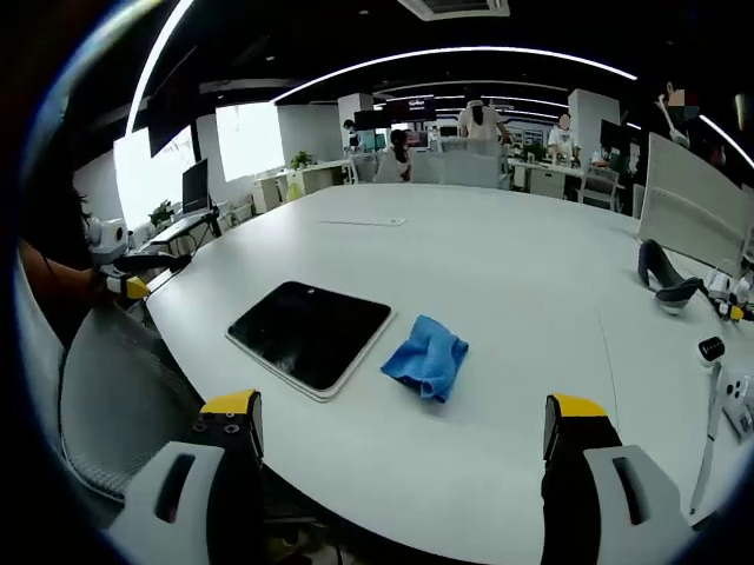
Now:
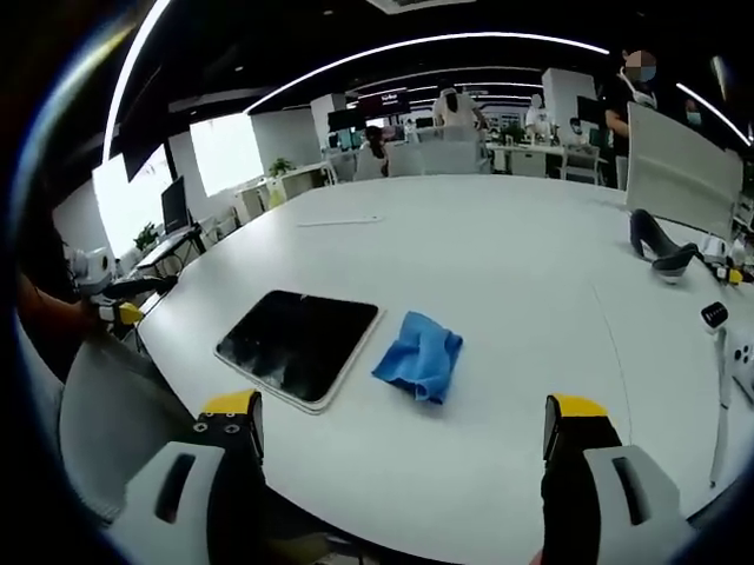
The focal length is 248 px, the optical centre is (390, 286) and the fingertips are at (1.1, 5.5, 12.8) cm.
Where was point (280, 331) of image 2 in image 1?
[294, 320]
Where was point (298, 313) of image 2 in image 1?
[312, 306]
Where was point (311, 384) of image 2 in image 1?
[321, 373]
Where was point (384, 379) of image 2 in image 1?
[392, 375]
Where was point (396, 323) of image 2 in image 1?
[407, 324]
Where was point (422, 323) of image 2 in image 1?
[432, 327]
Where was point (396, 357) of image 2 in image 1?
[405, 356]
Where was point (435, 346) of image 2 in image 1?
[443, 349]
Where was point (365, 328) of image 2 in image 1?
[377, 327]
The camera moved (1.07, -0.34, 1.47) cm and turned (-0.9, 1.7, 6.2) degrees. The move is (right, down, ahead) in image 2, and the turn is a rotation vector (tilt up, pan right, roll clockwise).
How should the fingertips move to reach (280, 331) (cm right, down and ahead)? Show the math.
Same point in image 1: (294, 320)
Lens distortion: too large to triangulate
Depth ≈ 31.8 cm
Right of the camera ≈ -15.3 cm
Down from the camera ≈ 6.3 cm
From the fingertips = (right, down, depth) − fingertips = (-15.3, 6.3, 31.8) − (1.1, 5.5, 12.8) = (-16.4, 0.8, 19.0) cm
Would the fingertips close on that exact spot? no
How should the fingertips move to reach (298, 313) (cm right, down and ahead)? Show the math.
Same point in image 1: (312, 306)
Lens distortion: small
Corrected for the turn = (312, 306) rotated by (0.9, -1.7, -6.2) degrees = (306, 311)
Parallax in x = 306 − 298 = 8 px, too small to triangulate
Depth ≈ 34.5 cm
Right of the camera ≈ -13.5 cm
Down from the camera ≈ 4.0 cm
From the fingertips = (right, down, depth) − fingertips = (-13.5, 4.0, 34.5) − (1.1, 5.5, 12.8) = (-14.6, -1.5, 21.7) cm
Would the fingertips close on that exact spot? no
